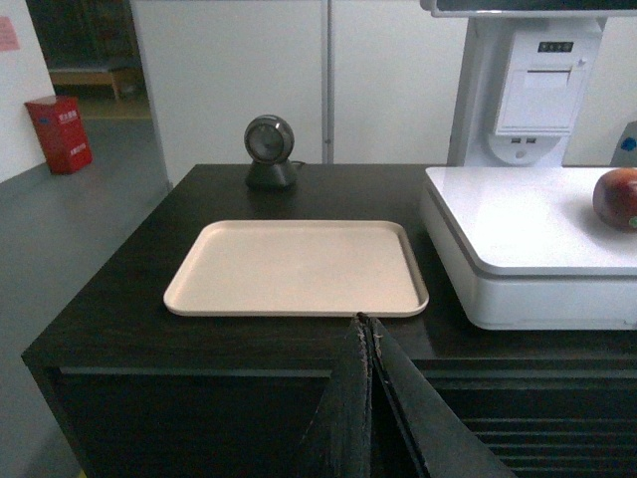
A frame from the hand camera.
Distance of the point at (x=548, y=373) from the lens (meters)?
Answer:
I'd estimate 0.388 meters.
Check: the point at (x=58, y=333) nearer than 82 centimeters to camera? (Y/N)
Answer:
Y
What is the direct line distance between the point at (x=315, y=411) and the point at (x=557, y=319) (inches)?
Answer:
Approximately 15.3 inches.
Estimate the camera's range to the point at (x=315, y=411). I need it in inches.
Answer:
2.7 inches or so.
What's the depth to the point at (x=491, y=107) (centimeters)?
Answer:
It's roughly 61.8 centimeters from the lens.
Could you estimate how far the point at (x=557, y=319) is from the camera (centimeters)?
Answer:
Roughly 38.4 centimeters from the viewpoint.
